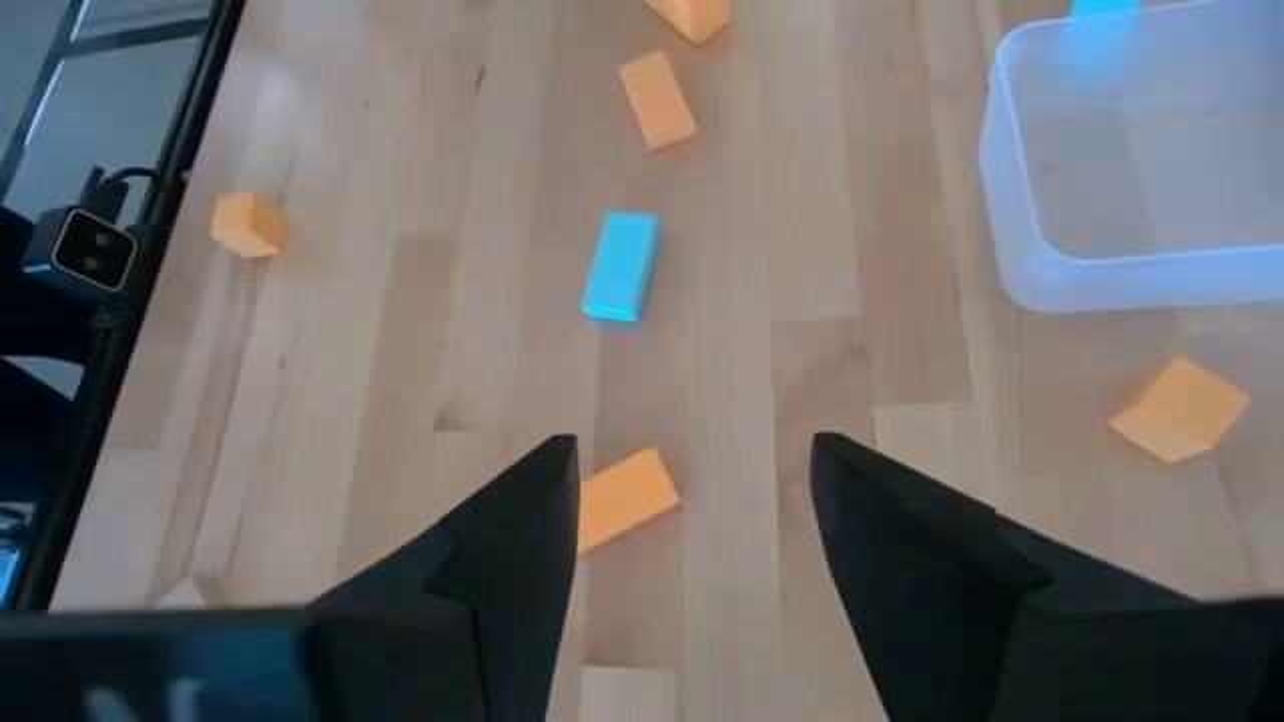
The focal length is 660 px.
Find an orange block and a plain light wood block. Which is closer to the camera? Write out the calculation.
Orange block: pixel (1178, 420), depth: about 27.0 cm
Plain light wood block: pixel (626, 694), depth: about 30.3 cm
Depths: 27.0 < 30.3
Answer: orange block
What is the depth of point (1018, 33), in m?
0.313
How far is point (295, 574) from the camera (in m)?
0.360
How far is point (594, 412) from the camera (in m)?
0.356
